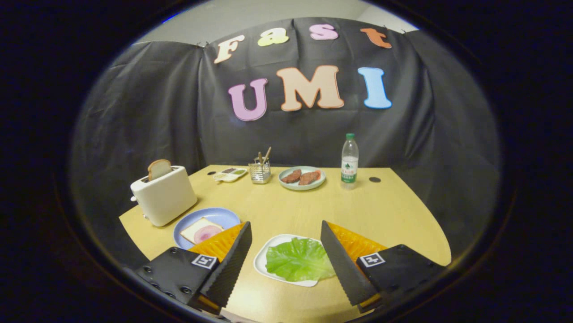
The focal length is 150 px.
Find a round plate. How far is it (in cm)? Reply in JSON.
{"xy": [293, 186], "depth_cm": 56.6}
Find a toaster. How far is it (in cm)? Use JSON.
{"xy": [172, 202], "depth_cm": 36.1}
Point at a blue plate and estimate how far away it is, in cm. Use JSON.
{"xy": [220, 216], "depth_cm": 38.8}
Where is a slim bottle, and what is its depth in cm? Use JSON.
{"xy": [349, 169], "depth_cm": 52.8}
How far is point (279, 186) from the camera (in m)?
0.616
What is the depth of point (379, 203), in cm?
42.4
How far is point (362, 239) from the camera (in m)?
0.095
